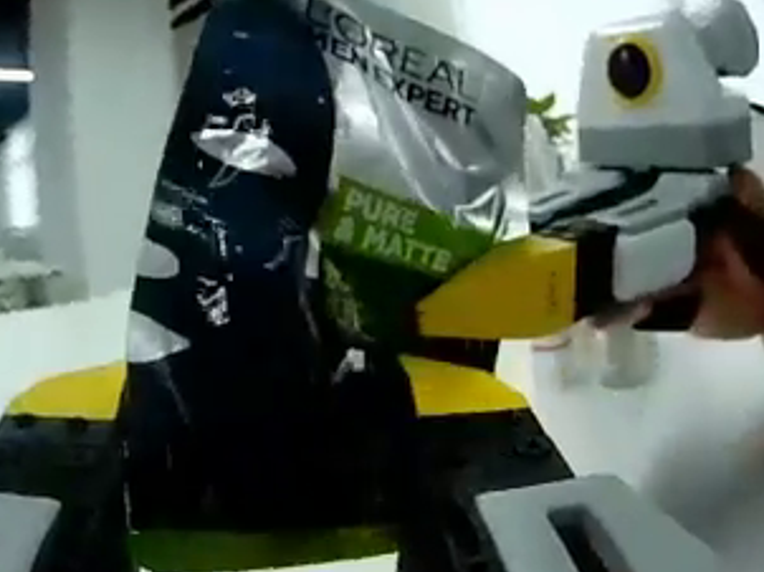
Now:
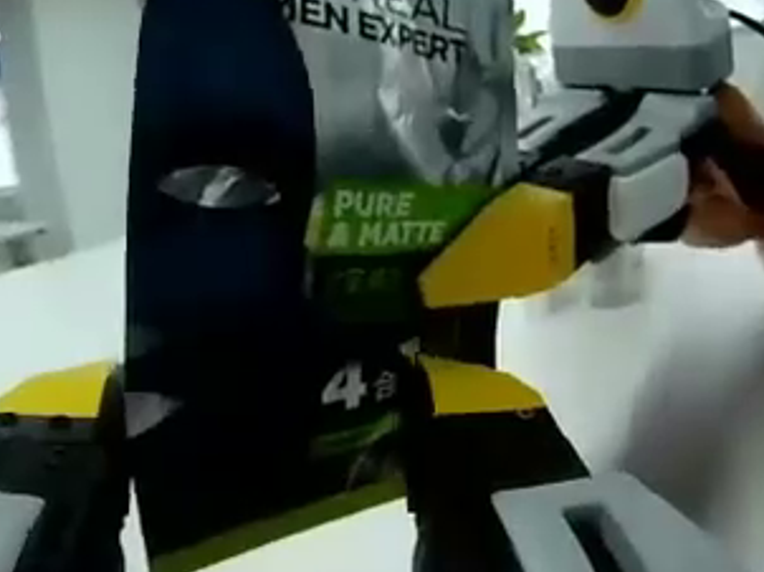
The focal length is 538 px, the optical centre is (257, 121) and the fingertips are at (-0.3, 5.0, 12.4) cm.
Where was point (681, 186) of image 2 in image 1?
[688, 253]
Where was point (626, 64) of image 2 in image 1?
[644, 143]
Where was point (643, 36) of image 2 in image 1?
[662, 115]
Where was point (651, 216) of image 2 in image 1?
[656, 279]
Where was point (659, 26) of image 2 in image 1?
[677, 106]
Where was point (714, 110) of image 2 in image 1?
[728, 187]
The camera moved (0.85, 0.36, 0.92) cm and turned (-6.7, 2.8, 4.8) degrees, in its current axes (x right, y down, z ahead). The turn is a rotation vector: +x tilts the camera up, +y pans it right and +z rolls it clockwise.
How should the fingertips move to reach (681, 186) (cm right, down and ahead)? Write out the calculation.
In image 1: (688, 253)
Lens distortion: too large to triangulate
Depth ≈ 13.1 cm
Right of the camera ≈ 13.5 cm
Down from the camera ≈ 2.0 cm
From the fingertips = (right, down, depth) - fingertips = (13.5, 2.0, 13.1) - (-0.3, 5.0, 12.4) = (13.8, -3.0, 0.7) cm
Would closing now pinch that exact spot? no
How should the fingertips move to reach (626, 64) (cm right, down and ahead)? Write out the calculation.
In image 1: (644, 143)
Lens distortion: too large to triangulate
Depth ≈ 17.3 cm
Right of the camera ≈ 14.3 cm
Down from the camera ≈ -2.2 cm
From the fingertips = (right, down, depth) - fingertips = (14.3, -2.2, 17.3) - (-0.3, 5.0, 12.4) = (14.6, -7.2, 4.9) cm
Would closing now pinch that exact spot? no
